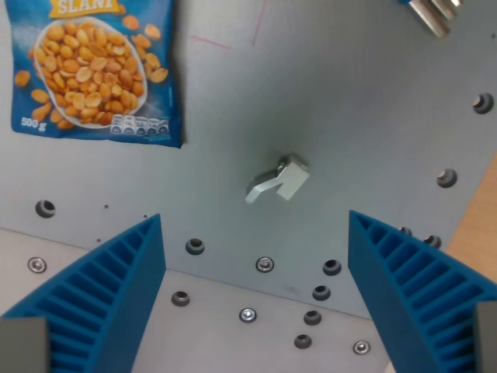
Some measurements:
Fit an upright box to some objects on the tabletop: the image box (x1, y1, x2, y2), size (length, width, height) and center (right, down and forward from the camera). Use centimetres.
small metal latch: [245, 156, 309, 204], [5.6, 3.0, 2.3], [2.5, -0.4, 40.7] cm

